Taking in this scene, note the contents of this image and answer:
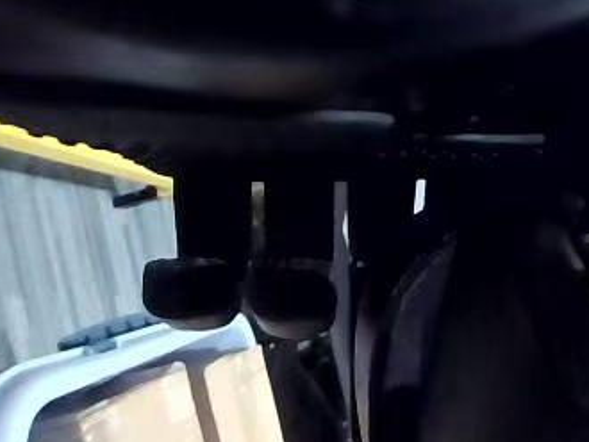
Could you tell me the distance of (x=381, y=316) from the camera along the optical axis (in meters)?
0.09

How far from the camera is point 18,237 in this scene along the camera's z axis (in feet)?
3.73

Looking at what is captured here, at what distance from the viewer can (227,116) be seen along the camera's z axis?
5.8 cm

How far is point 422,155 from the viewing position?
0.222ft

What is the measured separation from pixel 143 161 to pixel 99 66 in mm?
26

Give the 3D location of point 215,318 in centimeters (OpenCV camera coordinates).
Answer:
(-1.8, 2.2, 11.8)

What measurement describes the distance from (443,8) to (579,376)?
3.5 centimetres

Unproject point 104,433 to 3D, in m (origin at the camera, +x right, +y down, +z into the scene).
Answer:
(-0.136, 0.153, 0.378)

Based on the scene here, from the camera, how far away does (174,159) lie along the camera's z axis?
7.7 cm

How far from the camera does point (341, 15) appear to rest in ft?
0.15

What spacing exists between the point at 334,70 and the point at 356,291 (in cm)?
6.0

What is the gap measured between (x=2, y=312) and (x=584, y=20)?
3.790ft

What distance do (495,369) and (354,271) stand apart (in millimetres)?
50

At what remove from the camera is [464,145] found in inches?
2.37

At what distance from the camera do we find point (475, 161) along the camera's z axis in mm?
64

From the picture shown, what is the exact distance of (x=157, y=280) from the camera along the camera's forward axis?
11.7 centimetres

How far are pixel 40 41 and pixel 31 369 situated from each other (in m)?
0.37

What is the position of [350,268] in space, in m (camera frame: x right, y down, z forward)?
(0.012, 0.010, 0.109)
